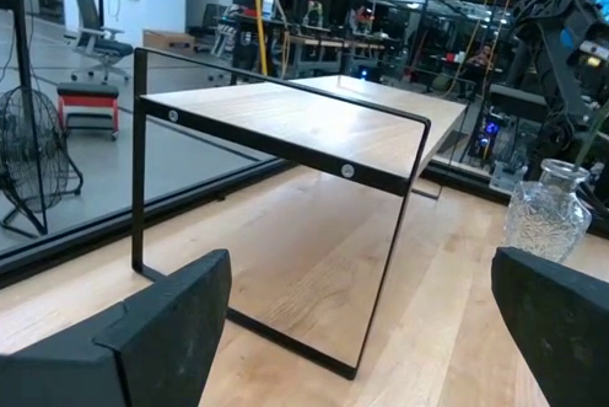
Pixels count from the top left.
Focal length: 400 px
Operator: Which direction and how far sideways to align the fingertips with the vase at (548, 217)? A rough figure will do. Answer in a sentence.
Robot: Lining my fingers up with the vase at (548, 217) takes a sideways move of 21 centimeters to the right.
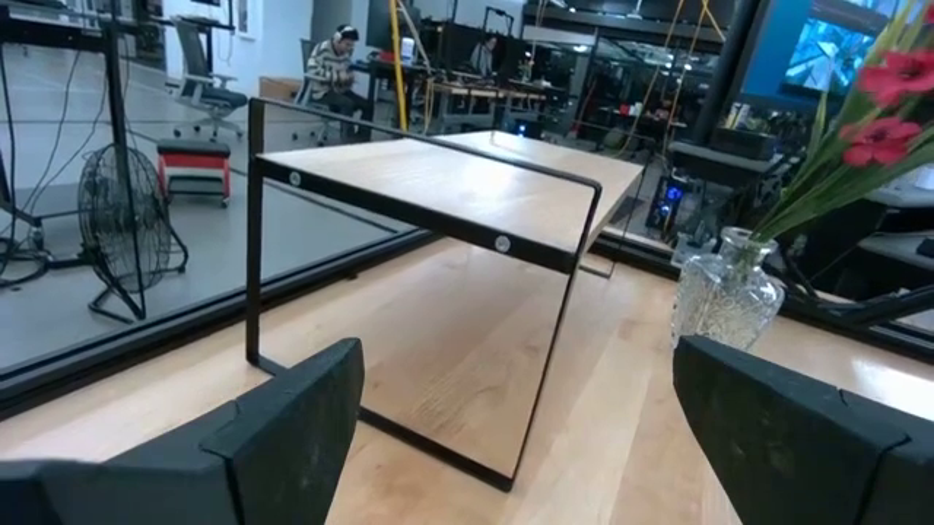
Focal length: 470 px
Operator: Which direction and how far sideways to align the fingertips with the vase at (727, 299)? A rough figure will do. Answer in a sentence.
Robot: Lining my fingers up with the vase at (727, 299) takes a sideways move of 21 centimeters to the right.
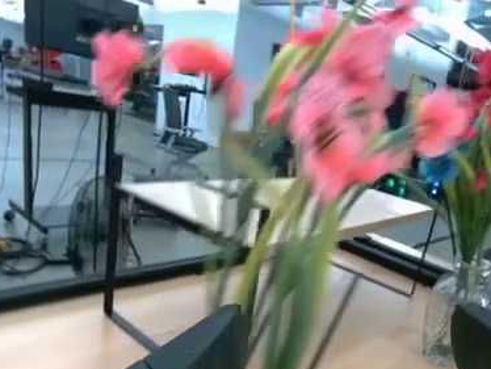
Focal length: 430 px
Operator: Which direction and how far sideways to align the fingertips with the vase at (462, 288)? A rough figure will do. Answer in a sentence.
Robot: Lining my fingers up with the vase at (462, 288) takes a sideways move of 16 centimeters to the right.
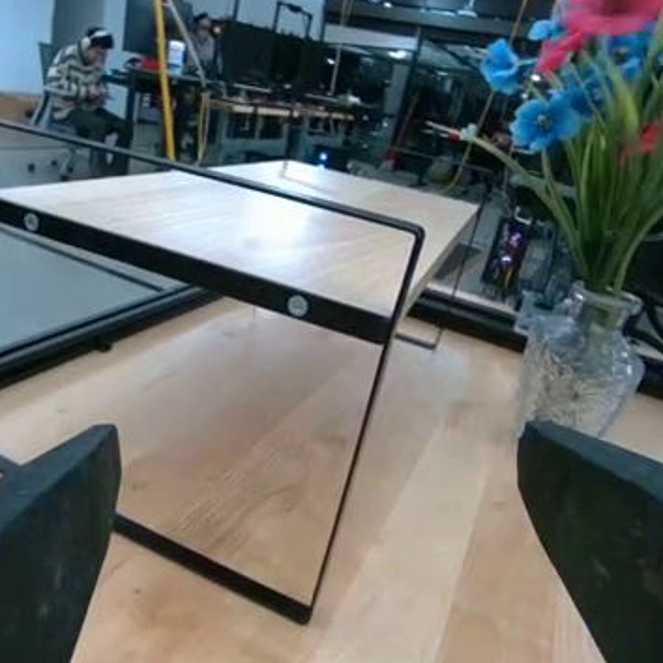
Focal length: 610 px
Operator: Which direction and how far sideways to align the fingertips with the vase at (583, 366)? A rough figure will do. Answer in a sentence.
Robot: Lining my fingers up with the vase at (583, 366) takes a sideways move of 21 centimeters to the right.
